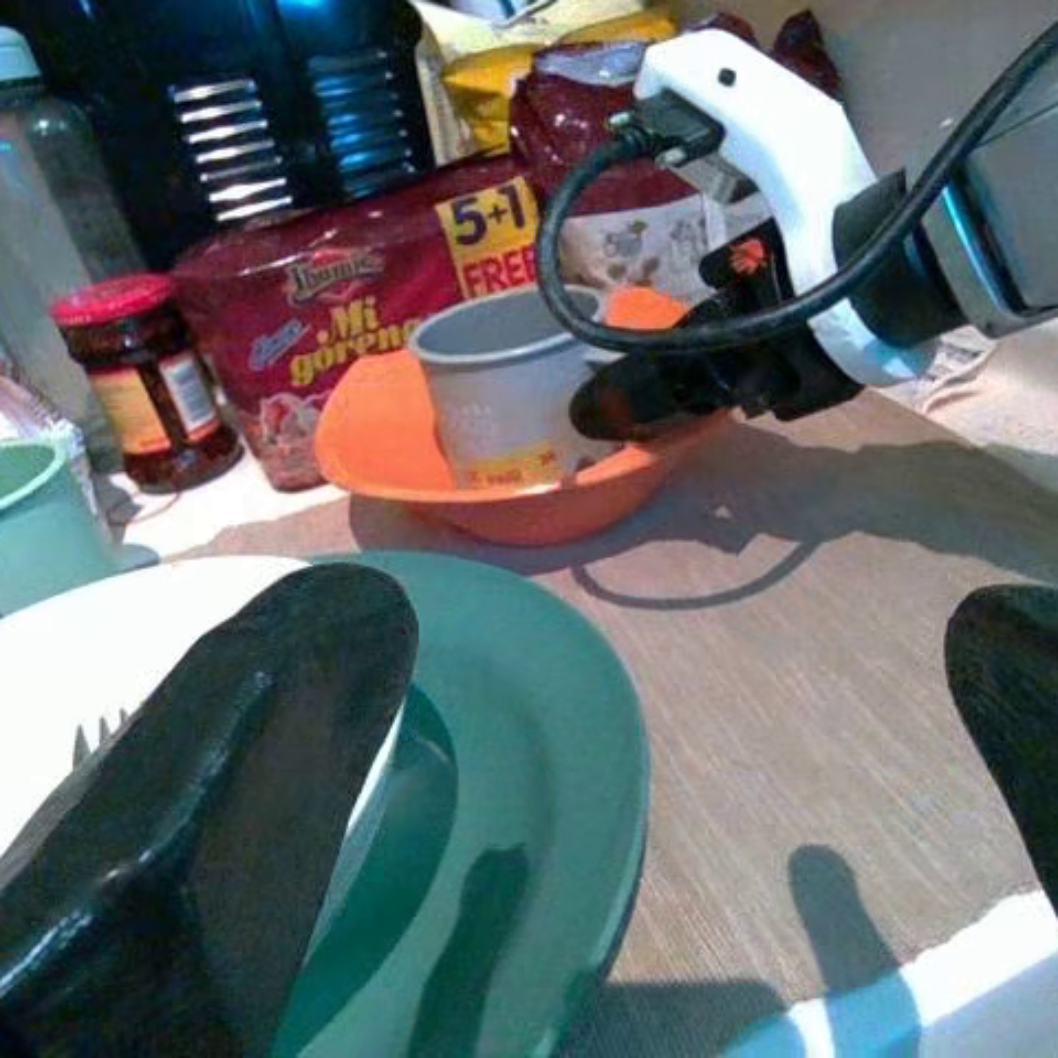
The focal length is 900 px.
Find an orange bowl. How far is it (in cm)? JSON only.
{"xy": [378, 439], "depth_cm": 38.1}
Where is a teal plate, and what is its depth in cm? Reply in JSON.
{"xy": [470, 942], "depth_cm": 19.5}
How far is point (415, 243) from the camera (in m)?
0.427
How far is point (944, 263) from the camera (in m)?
0.225
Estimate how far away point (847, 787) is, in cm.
22.6
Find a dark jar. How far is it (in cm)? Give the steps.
Position in the image: (122, 325)
Edges: (104, 282), (196, 484)
Size in the image = √((196 − 104)² + (484 − 282)²) = 222 px
Actual size ≈ 11.1 cm
Distance from the camera = focal length × actual size / size in the image = 900 × 11.1 / 222 = 45.0 cm
